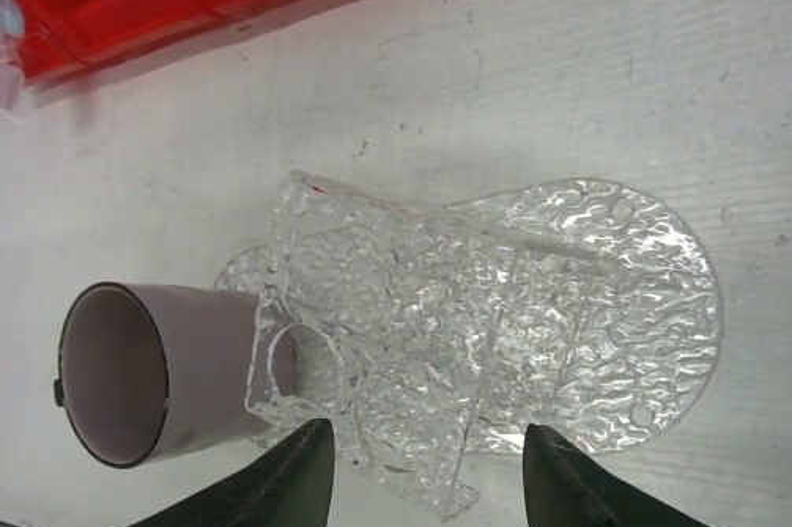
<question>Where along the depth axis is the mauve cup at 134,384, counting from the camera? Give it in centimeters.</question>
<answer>33.6 cm</answer>
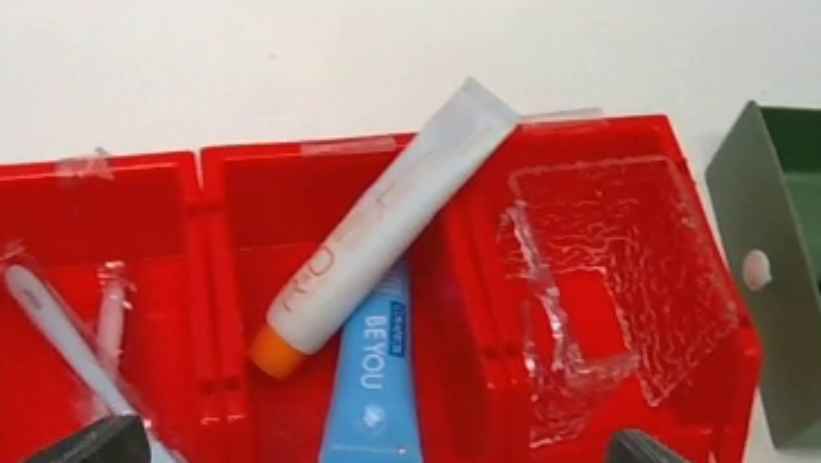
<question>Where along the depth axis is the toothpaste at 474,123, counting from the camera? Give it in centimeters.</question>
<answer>40.7 cm</answer>
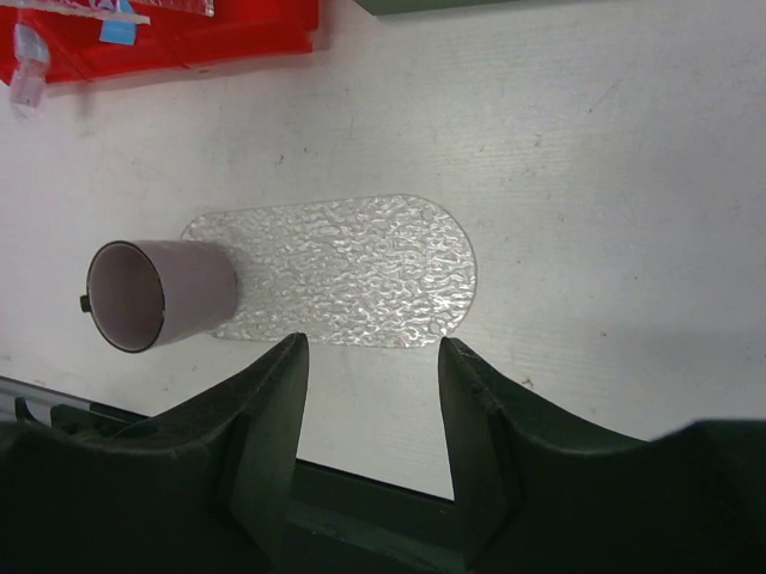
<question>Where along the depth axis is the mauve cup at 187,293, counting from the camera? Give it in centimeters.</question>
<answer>36.6 cm</answer>
